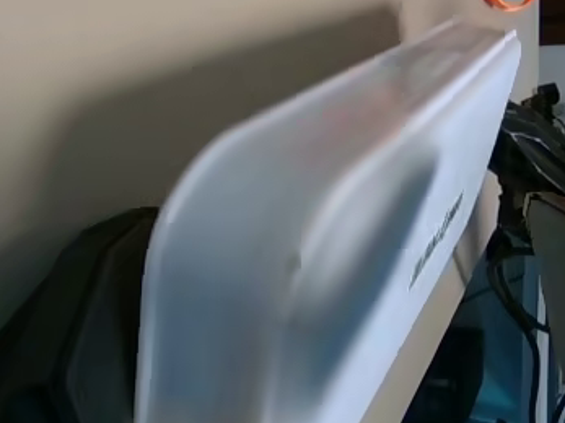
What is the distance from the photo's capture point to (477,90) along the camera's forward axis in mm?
167

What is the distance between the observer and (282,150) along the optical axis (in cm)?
10.2

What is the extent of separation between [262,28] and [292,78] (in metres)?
0.02

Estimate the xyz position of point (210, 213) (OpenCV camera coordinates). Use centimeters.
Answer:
(-1.0, 0.0, 9.1)

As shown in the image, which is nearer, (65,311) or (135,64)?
(65,311)

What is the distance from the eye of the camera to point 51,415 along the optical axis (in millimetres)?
78

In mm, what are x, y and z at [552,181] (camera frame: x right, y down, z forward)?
(126, -14, 294)

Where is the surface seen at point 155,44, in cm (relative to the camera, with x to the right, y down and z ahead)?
(-2.6, -3.5, 13.3)

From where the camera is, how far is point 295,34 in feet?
0.62

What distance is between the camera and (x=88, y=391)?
8.4cm

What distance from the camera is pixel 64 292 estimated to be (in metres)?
0.09

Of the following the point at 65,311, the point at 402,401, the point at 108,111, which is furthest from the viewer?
the point at 402,401

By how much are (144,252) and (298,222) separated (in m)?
0.03

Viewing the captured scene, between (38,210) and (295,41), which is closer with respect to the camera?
(38,210)

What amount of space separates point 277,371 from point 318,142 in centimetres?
3.8

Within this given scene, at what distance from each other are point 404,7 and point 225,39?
0.15 metres

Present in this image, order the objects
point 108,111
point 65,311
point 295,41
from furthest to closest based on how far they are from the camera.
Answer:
point 295,41
point 108,111
point 65,311

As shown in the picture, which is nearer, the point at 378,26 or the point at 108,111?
the point at 108,111

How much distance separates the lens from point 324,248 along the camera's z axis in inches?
3.67

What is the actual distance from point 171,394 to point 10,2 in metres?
0.07

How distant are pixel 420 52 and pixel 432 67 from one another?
0.02m

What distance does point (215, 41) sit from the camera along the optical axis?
152 millimetres

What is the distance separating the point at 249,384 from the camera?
9.6 cm
